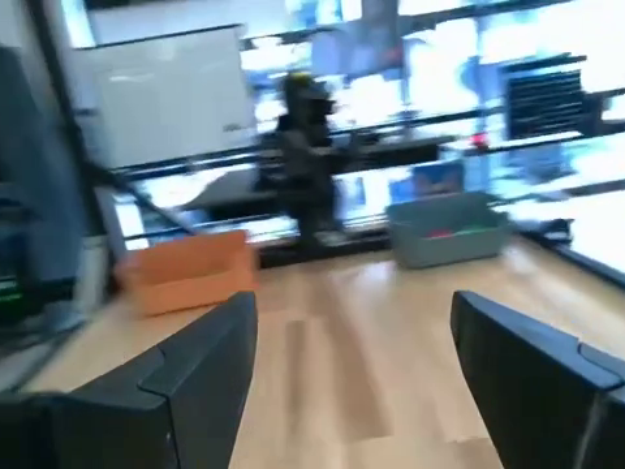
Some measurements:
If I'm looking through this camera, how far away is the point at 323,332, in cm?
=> 52.3 cm.
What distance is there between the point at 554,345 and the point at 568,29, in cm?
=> 392.3 cm.
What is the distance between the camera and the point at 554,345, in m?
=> 0.073 m.
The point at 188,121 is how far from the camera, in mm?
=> 3049 mm.
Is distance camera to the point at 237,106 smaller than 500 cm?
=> Yes.
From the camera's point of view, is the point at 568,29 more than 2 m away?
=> Yes.
